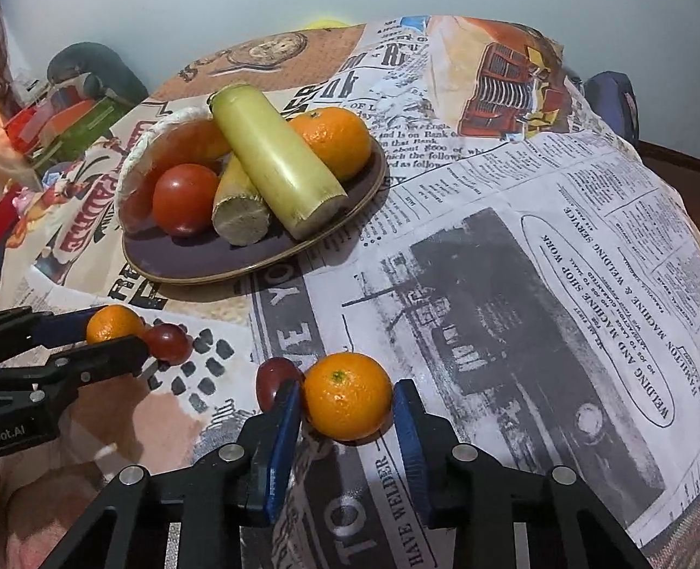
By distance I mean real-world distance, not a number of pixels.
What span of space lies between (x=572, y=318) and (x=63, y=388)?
22.5 centimetres

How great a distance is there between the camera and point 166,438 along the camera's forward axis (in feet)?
0.416

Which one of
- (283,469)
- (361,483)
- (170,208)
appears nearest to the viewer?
(283,469)

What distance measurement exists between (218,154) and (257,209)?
0.239 ft

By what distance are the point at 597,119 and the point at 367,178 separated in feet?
0.945

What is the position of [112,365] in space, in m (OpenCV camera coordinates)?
(-0.113, 0.036, 0.127)

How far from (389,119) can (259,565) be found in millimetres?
314

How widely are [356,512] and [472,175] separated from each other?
0.197 metres

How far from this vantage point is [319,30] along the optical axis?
47.0 cm

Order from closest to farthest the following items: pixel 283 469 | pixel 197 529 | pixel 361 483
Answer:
pixel 197 529 → pixel 283 469 → pixel 361 483

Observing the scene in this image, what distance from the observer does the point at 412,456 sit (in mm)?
84

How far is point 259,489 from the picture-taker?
6.4 centimetres

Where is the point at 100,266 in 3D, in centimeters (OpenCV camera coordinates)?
(-20.6, -1.9, 22.2)

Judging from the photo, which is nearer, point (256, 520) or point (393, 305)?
point (256, 520)

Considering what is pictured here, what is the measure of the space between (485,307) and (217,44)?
1473mm

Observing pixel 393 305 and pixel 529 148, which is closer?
pixel 393 305

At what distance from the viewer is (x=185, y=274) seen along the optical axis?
0.548 feet

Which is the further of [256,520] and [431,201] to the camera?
[431,201]

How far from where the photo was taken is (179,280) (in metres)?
0.161

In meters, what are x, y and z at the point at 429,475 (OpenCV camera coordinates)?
(0.019, 0.045, 0.070)

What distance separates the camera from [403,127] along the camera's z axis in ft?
0.816

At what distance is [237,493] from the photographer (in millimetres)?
64

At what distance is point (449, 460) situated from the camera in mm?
72
